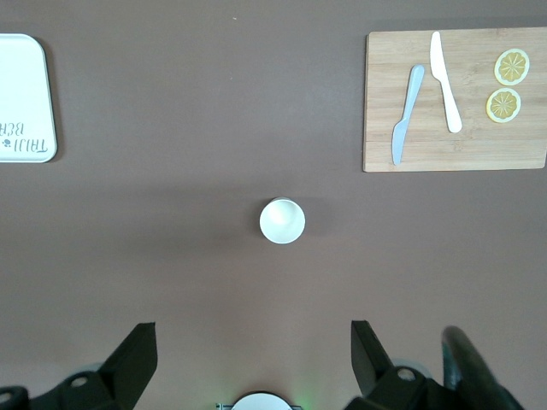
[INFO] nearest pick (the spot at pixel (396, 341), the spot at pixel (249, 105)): the spot at pixel (249, 105)
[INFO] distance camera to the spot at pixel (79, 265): 662 millimeters
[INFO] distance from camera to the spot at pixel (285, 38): 573 millimeters
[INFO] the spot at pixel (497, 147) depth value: 597 millimeters
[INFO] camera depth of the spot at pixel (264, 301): 675 millimeters
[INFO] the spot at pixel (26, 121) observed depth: 599 millimeters
